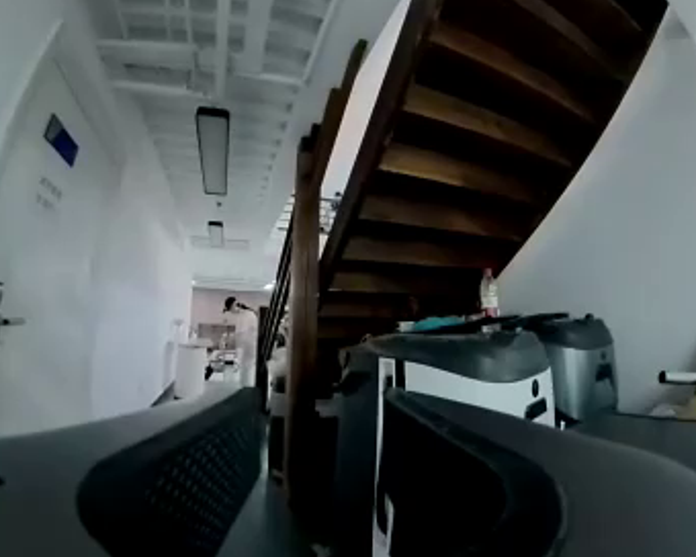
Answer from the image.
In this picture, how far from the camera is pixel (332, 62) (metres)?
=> Roughly 1.3 m
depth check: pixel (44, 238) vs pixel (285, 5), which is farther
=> Pixel (285, 5)
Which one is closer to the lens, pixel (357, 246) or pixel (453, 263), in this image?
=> Pixel (357, 246)
